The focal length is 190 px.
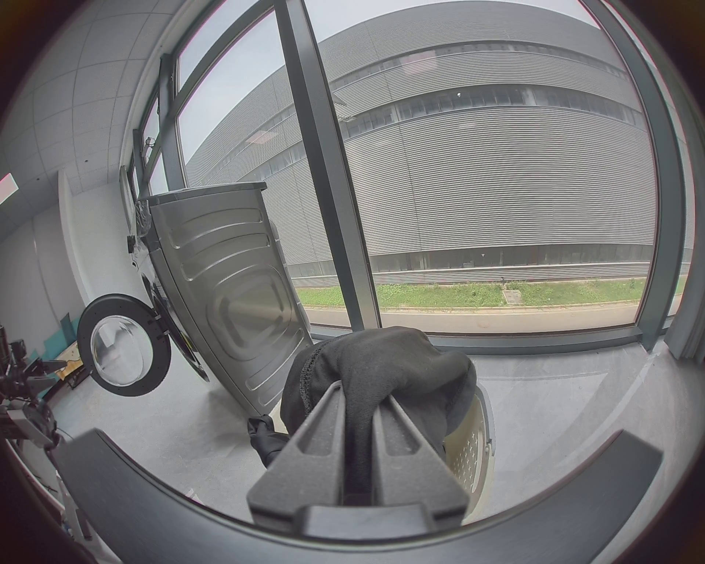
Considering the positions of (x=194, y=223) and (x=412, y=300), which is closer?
(x=194, y=223)

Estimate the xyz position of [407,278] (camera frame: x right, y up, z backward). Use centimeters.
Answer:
(22.5, 1.1, -78.6)

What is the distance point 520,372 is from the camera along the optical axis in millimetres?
551

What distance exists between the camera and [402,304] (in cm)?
84.9

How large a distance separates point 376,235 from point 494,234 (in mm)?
445

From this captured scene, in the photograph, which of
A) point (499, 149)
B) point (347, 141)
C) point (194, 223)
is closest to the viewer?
point (194, 223)

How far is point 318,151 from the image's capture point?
56.6cm

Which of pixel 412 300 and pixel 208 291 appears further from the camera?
pixel 412 300

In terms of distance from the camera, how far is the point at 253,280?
54.5 centimetres

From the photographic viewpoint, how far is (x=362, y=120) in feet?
1.875

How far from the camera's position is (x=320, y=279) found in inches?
38.07

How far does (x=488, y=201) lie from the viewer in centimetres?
52.8

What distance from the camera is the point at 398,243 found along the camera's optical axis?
0.735 meters

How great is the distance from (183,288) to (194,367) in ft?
1.653

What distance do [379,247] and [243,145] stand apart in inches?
37.08

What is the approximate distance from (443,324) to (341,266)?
1.711 ft

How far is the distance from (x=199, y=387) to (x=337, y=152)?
1403mm

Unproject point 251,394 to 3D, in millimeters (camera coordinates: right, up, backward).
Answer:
(-317, -350, -494)

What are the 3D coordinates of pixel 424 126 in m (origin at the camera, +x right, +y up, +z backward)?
(0.236, 0.514, -0.503)

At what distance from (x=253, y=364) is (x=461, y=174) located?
903mm

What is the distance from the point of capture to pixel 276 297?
625 millimetres

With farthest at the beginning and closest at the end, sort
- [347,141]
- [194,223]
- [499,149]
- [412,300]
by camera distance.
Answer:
[412,300], [347,141], [499,149], [194,223]
